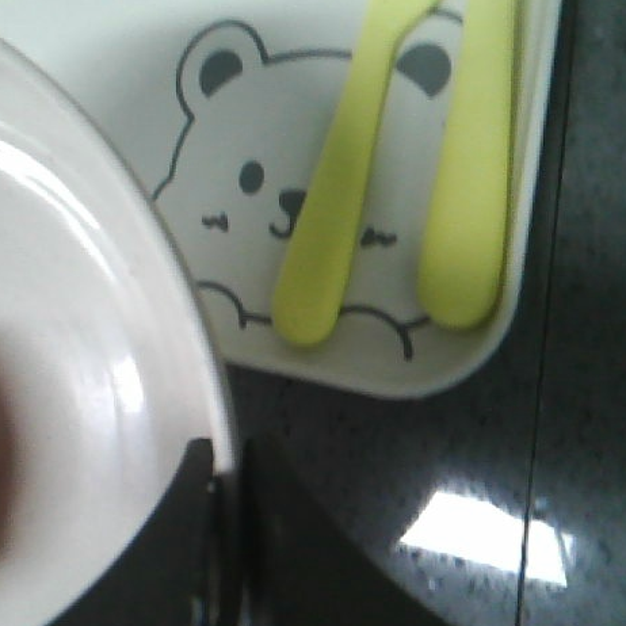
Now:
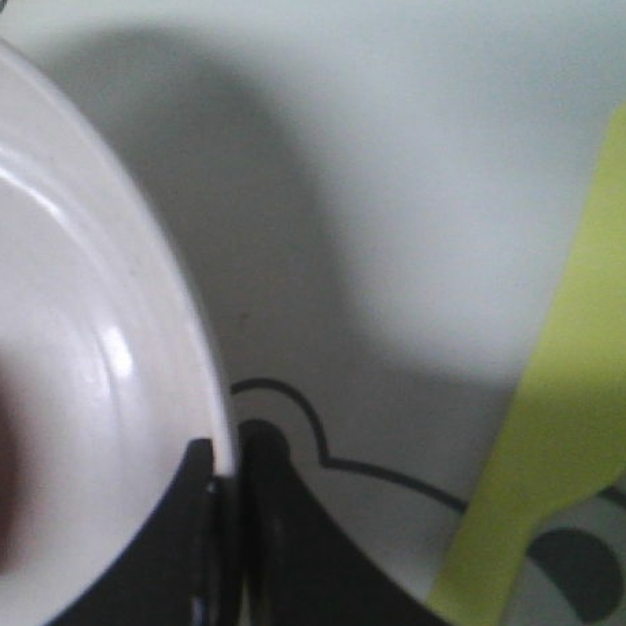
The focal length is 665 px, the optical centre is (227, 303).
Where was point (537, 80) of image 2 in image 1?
out of view
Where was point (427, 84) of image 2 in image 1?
out of view
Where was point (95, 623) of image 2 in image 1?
on the gripper
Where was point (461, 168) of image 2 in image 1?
out of view
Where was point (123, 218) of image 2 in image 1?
moved
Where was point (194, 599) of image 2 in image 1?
on the gripper
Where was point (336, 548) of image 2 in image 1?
on the gripper
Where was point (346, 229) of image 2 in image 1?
out of view
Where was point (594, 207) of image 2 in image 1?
out of view
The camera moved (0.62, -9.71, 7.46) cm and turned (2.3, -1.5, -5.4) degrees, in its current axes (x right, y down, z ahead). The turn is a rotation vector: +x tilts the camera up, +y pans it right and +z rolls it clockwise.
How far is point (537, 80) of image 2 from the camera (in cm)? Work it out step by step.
Match in image 1: out of view, so can't triangulate
Depth ≈ 14.0 cm
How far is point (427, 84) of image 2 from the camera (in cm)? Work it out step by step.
Match in image 1: out of view, so can't triangulate
Depth ≈ 15.1 cm
